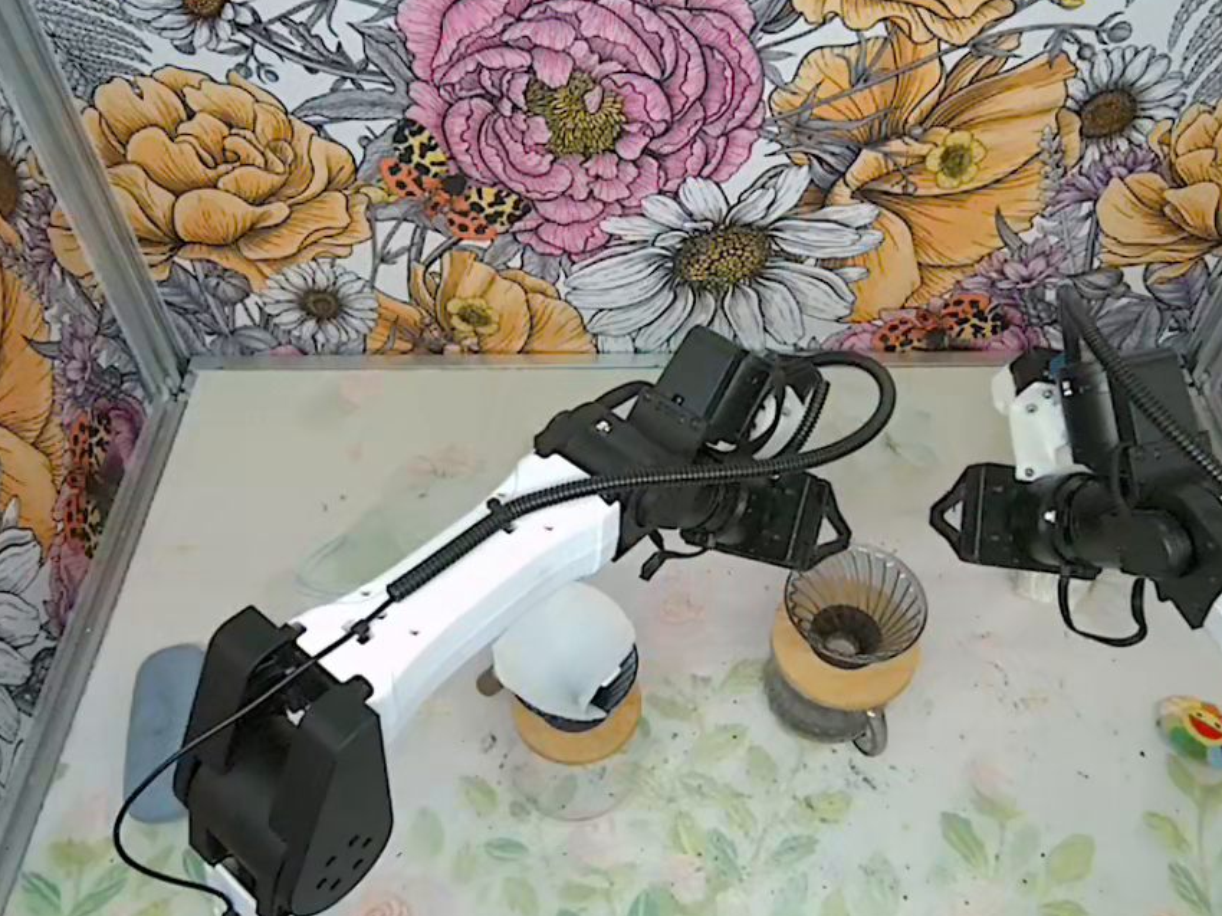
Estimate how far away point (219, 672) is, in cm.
50.2
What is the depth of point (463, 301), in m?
1.219
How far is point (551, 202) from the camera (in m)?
1.122
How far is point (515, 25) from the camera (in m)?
0.977
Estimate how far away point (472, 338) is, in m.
1.267
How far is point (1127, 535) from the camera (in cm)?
57.3
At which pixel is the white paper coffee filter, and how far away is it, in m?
(581, 636), 0.807 m
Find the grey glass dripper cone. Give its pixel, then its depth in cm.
(864, 607), 89.5 cm
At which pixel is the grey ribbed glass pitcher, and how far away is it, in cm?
(805, 715), 92.6 cm
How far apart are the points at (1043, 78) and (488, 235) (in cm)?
56.5
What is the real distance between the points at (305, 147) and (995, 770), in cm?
86.2
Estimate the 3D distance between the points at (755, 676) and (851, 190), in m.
0.496
